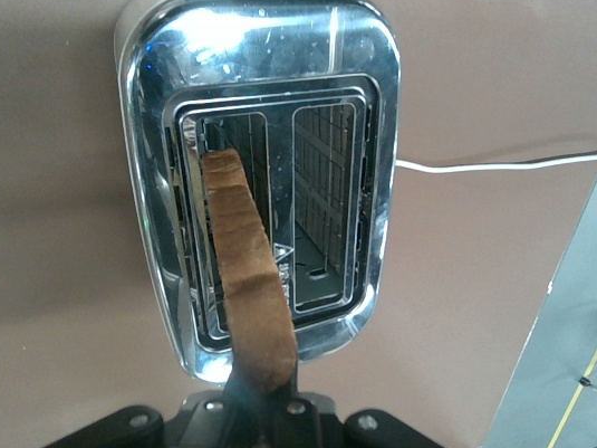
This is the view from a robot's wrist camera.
Q1. What depth does the camera see pixel column 365, row 296 at (inches)?
A1. 12.4 in.

Q2. Give me the range from the camera to the point at pixel column 244, row 273. Use inches.
A2. 5.9 in.

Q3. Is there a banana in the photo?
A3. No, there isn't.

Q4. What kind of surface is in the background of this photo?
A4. It is a plain, smooth surface in a brownish-beige colour.

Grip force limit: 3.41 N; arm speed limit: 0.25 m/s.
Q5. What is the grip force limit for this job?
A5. 3.41 N

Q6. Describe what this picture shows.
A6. A black gripper holds a brown, bread-like slice at one slot of a shiny two-slot toaster, with a white cord off to the side.

Q7. How much extra distance from the camera does pixel column 511, row 8 have compared with pixel column 109, row 76 (inches)?
A7. 4.5 in.

